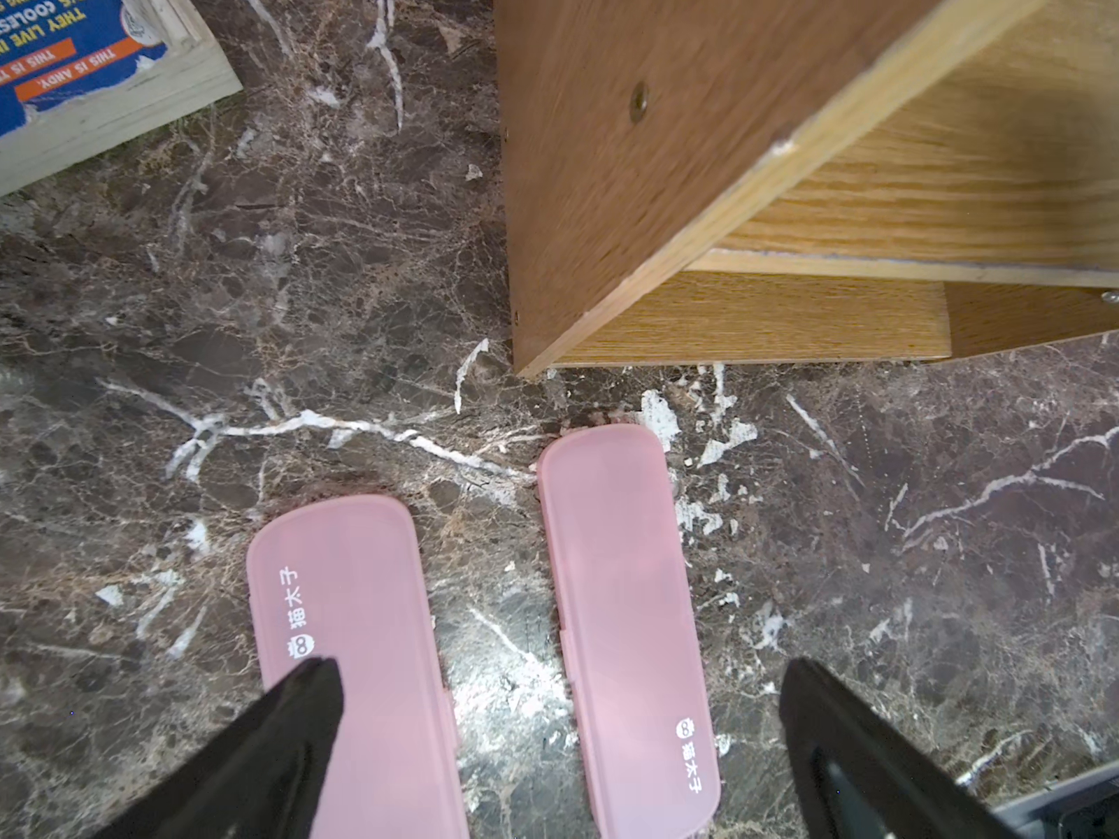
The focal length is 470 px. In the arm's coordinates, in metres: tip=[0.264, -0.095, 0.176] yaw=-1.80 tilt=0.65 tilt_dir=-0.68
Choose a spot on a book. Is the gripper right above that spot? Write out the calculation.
Book: at (36, 82)
Where the gripper would land: (462, 552)
Gap right in the picture ≈ -0.179 m
Gap up in the picture ≈ 0.192 m
Picture right, in the arm's axes = (cos(yaw), sin(yaw)) = (cos(-1.80), sin(-1.80)) = (-0.227, -0.974)
Picture up, in the arm's axes = (-sin(yaw), cos(yaw)) = (0.974, -0.227)
Move = gap right · picture right + gap up · picture up = -0.179 · (-0.227, -0.974) + 0.192 · (0.974, -0.227) = (0.228, 0.131) m
Target = tip + move = (0.264, -0.095) + (0.228, 0.131) = (0.492, 0.036) m
Distance to move = √(0.228² + 0.131²) = 0.263 m
Lined up (within 0.02 m)? 0.263 ≥ 0.02, so no
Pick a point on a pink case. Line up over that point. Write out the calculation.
Pink case: at (604, 484)
Where the gripper would land: (462, 552)
Gap right in the picture ≈ 0.074 m
Gap up in the picture ≈ 0.034 m
Picture right, in the arm's axes = (cos(yaw), sin(yaw)) = (cos(-1.80), sin(-1.80)) = (-0.227, -0.974)
Picture up, in the arm's axes = (-sin(yaw), cos(yaw)) = (0.974, -0.227)
Move = gap right · picture right + gap up · picture up = 0.074 · (-0.227, -0.974) + 0.034 · (0.974, -0.227) = (0.016, -0.080) m
Target = tip + move = (0.264, -0.095) + (0.016, -0.080) = (0.280, -0.175) m
Distance to move = √(0.016² + (-0.080)²) = 0.082 m
Lined up before the move (within 0.02 m)? 0.082 ≥ 0.02, so no
